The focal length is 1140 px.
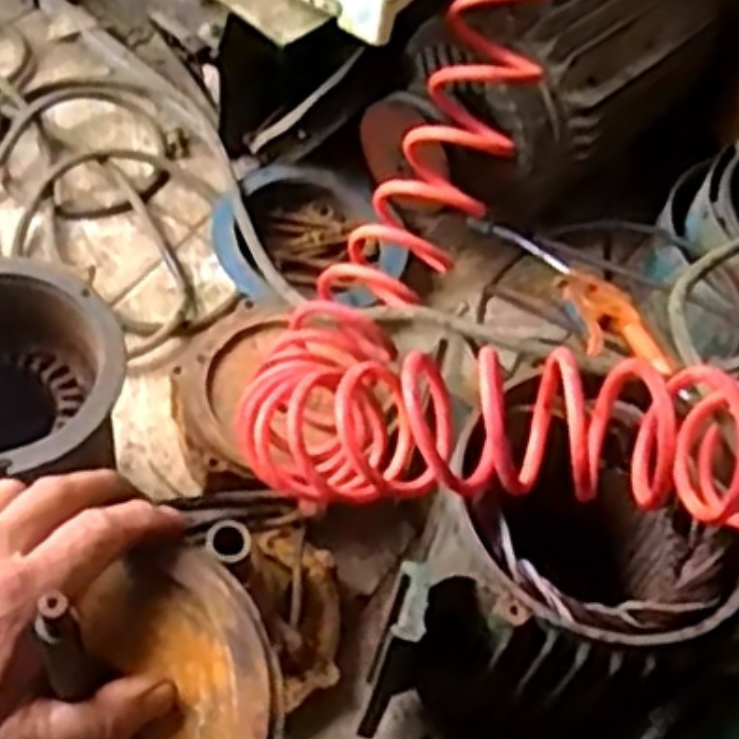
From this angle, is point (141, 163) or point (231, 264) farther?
point (141, 163)

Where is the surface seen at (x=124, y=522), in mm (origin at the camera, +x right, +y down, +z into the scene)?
(-98, 62, 452)

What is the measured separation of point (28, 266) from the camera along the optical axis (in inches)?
27.77

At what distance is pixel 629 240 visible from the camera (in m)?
1.043

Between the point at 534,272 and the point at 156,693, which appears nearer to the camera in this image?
the point at 156,693

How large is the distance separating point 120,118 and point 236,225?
222mm

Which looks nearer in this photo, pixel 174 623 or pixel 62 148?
pixel 174 623

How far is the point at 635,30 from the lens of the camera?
3.070 feet

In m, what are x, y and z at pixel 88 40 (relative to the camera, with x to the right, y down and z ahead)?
(-0.284, -0.333, 1.128)

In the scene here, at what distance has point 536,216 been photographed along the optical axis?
1.010m

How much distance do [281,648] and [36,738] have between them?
341mm

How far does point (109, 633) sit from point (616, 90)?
650 mm

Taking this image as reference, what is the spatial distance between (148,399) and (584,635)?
0.430 metres

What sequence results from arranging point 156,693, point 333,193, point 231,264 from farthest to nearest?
point 333,193 > point 231,264 > point 156,693

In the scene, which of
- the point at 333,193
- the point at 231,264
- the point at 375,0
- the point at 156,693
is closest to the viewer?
the point at 156,693

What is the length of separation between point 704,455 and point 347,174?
19.24 inches

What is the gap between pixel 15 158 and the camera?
1.019 m

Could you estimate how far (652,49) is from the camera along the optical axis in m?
0.944

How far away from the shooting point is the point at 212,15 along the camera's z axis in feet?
3.174

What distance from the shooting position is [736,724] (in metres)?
0.674

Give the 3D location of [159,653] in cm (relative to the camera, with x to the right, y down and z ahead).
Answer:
(-8.4, 11.4, 45.5)

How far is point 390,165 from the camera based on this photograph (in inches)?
36.32

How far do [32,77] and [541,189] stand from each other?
519 mm
